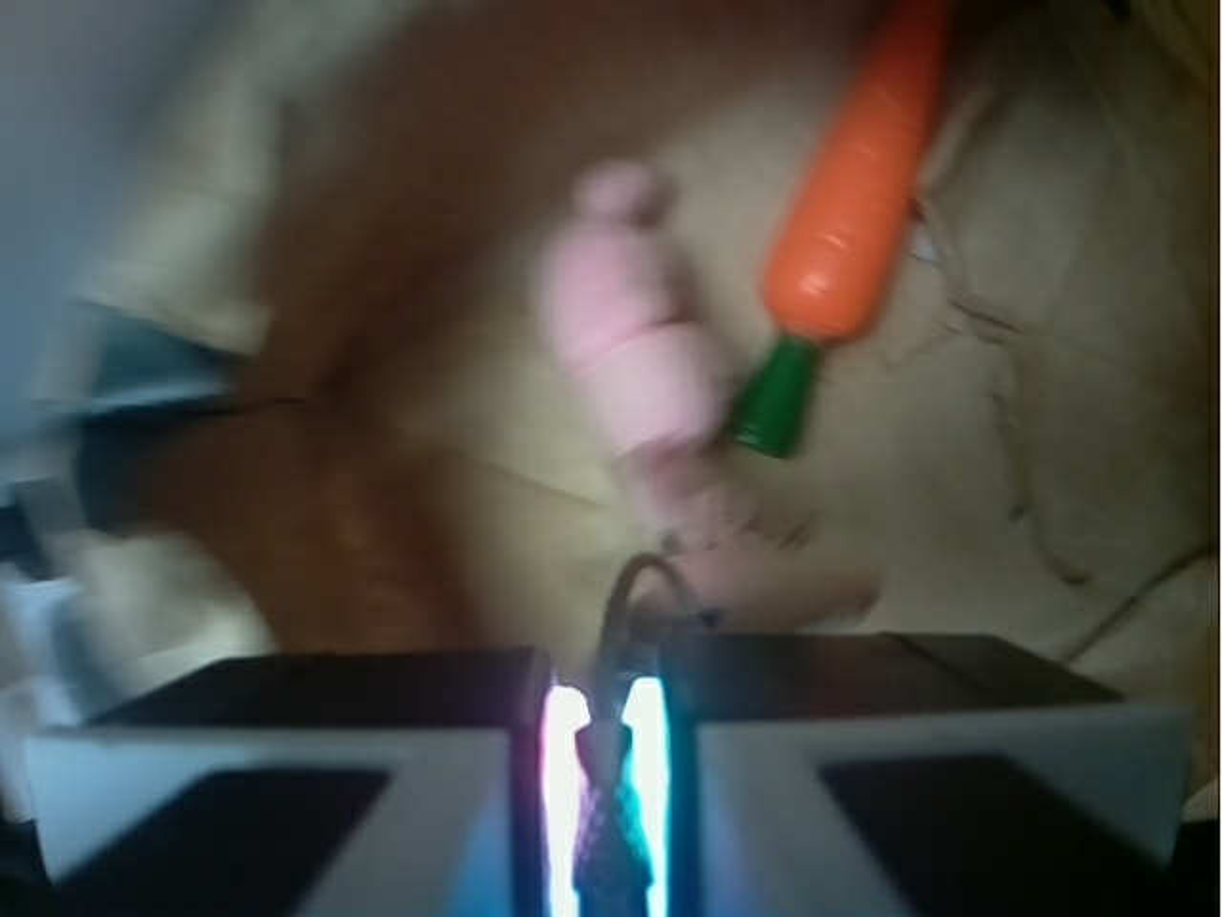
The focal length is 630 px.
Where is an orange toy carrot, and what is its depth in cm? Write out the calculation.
Pixel: (842, 234)
Edge pixels: (794, 203), (900, 243)
Size in pixels = √((900 − 794)² + (243 − 203)²) = 113 px
True size ≈ 2.8 cm
Depth = focal length × true size / size in pixels = 630 × 2.8 / 113 = 15.6 cm
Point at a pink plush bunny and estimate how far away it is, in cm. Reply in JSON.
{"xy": [646, 371], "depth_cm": 16.6}
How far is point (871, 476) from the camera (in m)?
0.180
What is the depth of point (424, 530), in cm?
21.2
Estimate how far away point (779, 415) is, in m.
0.163
